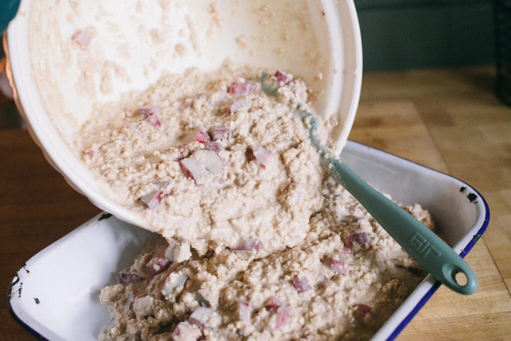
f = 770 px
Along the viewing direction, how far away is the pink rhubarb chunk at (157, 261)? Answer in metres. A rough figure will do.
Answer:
0.60 m
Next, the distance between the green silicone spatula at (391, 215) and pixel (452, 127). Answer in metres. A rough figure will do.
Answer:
0.29 m
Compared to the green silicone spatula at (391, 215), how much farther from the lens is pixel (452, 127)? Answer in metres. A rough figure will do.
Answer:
0.26 m
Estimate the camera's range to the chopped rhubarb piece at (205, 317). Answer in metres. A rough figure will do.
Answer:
0.53 m
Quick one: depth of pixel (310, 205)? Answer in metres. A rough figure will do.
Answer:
0.59 m
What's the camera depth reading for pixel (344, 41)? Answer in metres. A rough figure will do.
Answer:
0.62 m
